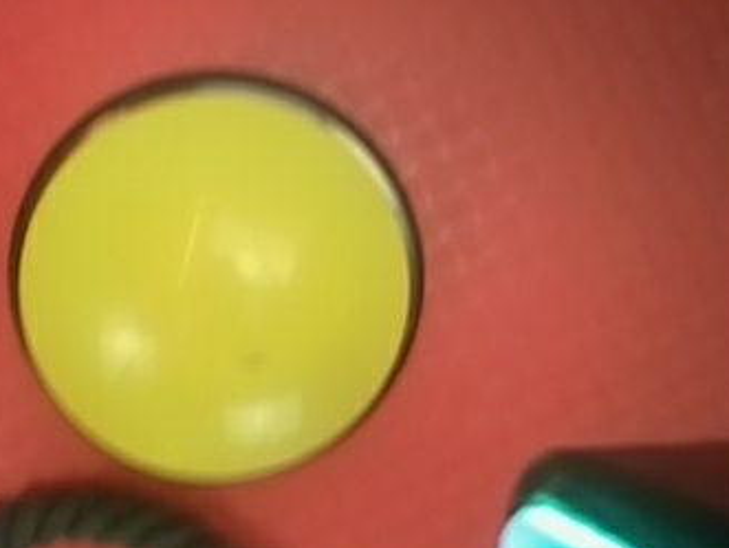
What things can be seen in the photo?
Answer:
A round yellow object with a dark rim, part of a dark rope-like cord, and a shiny green object at the corner.
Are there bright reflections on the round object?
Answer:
Yes, there are several.
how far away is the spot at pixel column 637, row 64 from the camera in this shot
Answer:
Approx. 17.0 cm.
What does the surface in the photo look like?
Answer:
A plain red surface.
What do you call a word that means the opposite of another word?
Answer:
An antonym.
